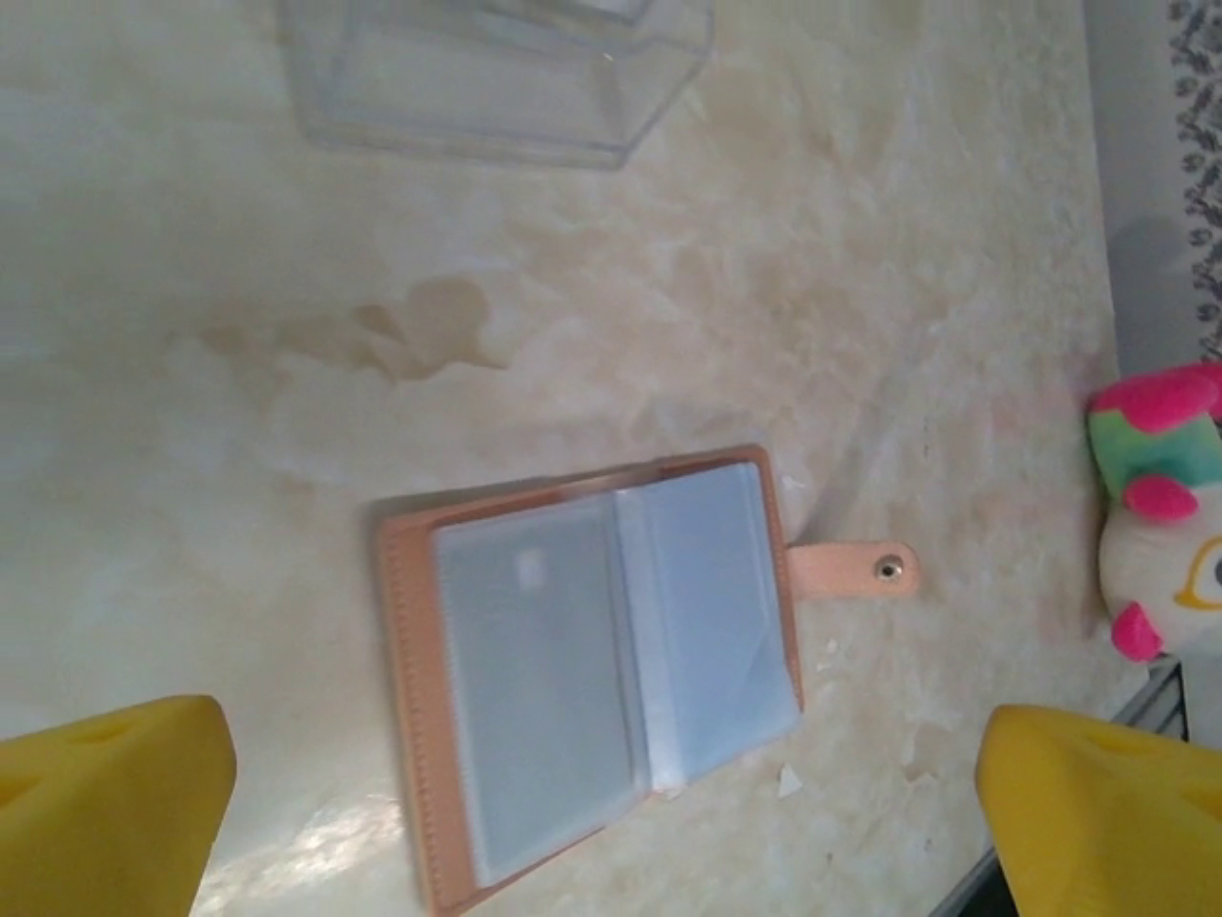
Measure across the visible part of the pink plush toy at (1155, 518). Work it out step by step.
Real size ~ 18.2 cm
Opposite edges: (1155, 375), (1155, 656)
Size in the image = 656 - 375 = 281 px
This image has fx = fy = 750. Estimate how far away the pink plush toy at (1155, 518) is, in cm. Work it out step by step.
Depth = focal length * real size / size in the image = 750 * 18.2 / 281 = 48.6 cm
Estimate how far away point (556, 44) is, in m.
0.231
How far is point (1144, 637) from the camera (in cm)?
47.9
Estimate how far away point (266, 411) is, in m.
0.173
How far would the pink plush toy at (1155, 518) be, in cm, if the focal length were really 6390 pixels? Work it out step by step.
Depth = focal length * real size / size in the image = 6390 * 18.2 / 281 = 413.9 cm
